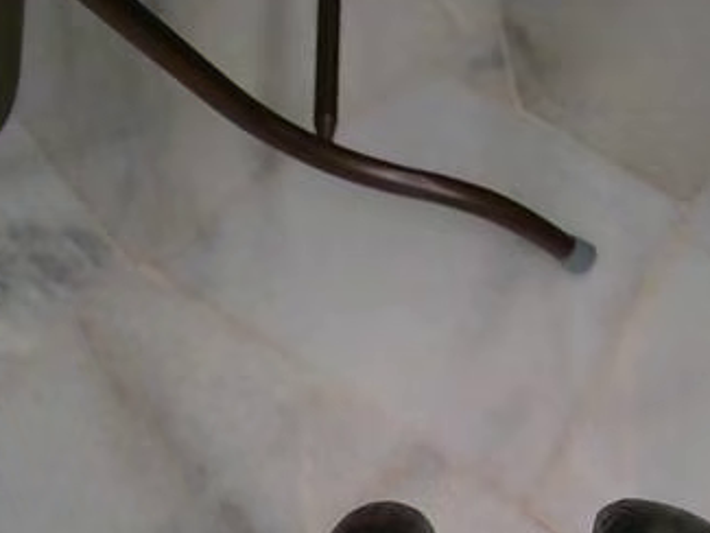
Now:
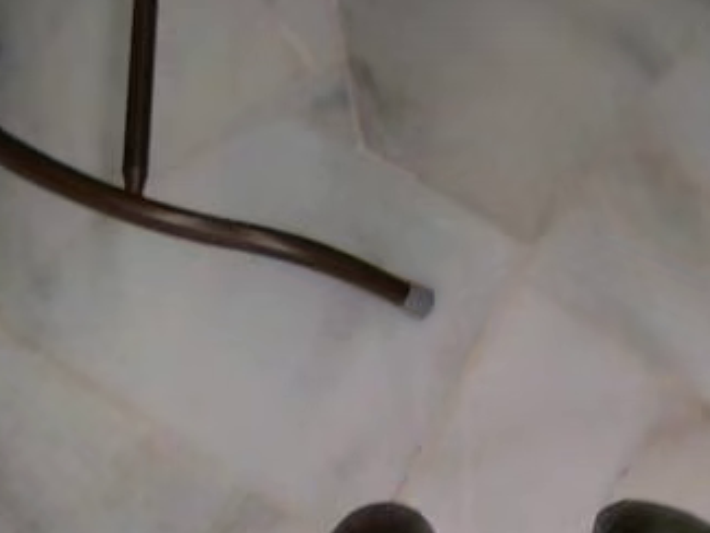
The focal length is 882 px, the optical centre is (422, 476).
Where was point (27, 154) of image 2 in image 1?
[237, 97]
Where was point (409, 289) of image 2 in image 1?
[574, 243]
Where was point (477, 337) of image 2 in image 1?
[635, 293]
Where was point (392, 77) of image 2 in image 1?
[541, 38]
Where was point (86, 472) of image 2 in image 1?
[252, 420]
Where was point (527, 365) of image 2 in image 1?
[686, 321]
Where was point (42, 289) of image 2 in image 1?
[206, 242]
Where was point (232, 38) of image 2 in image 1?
out of view
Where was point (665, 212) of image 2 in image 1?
out of view
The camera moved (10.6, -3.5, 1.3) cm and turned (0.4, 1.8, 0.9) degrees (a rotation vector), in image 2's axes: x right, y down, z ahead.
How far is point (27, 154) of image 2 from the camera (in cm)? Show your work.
In image 1: (237, 97)
Lens distortion: small
With the camera's turn undone = (237, 97) rotated by (-0.4, -1.8, -0.9) degrees = (203, 105)
Shift in x = 203 - 27 = 176 px
Pixels from centre = 203 - 422 = -219 px
Depth = (focal length × move right - pixels from centre × move ahead) / shift = (882 × 10.6 - (-219) × 1.3) / 176 = (9349.2 - (-284.7)) / 176 = 9633.9 / 176 = 54.7 cm
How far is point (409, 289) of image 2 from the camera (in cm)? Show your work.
In image 1: (574, 243)
Lens distortion: small
With the camera's turn undone = (574, 243) rotated by (-0.4, -1.8, -0.9) degrees = (542, 249)
Shift in x = 542 - 409 = 133 px
Pixels from centre = 542 - 422 = 120 px
Depth = (focal length × move right - pixels from centre × move ahead) / shift = (882 × 10.6 - 120 × 1.3) / 133 = (9349.2 - 156) / 133 = 9193.2 / 133 = 69.1 cm
